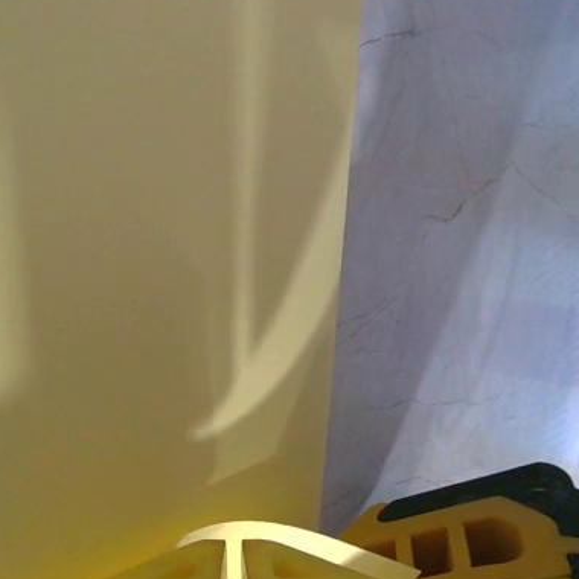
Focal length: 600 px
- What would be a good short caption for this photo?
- Gripper beside a plain cream surface
- Find the gripper displacement, left-right and up-down in the camera view, that aligns it with the point at x=55, y=284. No need to be exact. Say it as you would aloud.
- Two centimetres to the left, then five centimetres up
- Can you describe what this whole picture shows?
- A smooth, plain cream-yellow surface fills the left side, with streaks of light and shadow across it. To the right is a pale bluish-grey surface with thin, vein-like lines. Yellow and dark gripper parts poke in along the bottom edge.
- Tool tip moves 2 centimetres along its heading. Still short of the point at x=55, y=284 afterwards?
- No
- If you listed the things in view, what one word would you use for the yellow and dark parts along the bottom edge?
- Gripper
